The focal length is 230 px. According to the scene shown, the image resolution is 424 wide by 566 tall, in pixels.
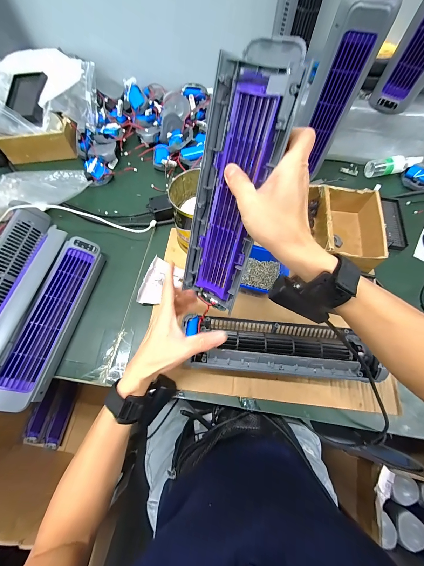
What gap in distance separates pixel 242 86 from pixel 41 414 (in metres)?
1.20

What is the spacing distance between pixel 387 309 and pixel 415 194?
21.66 inches

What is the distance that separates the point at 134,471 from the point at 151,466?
8.3cm

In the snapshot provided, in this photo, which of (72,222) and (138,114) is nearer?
(72,222)

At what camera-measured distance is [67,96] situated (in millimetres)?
585

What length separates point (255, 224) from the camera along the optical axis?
0.732 ft

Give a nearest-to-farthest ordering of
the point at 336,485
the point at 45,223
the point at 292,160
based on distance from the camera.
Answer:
the point at 292,160, the point at 45,223, the point at 336,485

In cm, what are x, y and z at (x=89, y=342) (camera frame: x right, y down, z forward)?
(-22.1, 10.7, 41.2)

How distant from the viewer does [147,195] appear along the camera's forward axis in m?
0.56

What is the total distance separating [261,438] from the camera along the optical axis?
1.309 feet

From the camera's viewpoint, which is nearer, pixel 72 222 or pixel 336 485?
pixel 72 222

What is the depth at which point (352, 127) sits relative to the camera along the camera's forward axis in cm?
55.6

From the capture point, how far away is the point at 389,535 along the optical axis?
23.07 inches

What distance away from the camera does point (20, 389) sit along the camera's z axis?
34.4cm

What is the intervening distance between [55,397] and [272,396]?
93.2 cm

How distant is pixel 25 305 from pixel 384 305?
490 mm

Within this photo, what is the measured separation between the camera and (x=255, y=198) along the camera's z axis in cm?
21.8

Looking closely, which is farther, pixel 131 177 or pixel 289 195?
pixel 131 177

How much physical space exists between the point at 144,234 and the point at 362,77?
0.49m

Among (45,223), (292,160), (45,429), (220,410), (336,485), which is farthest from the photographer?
(45,429)

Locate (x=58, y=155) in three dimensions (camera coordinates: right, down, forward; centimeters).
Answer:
(-39.0, -32.4, 58.2)

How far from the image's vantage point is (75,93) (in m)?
0.59

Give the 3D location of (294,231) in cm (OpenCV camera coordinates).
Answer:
(7.6, -4.7, 21.1)
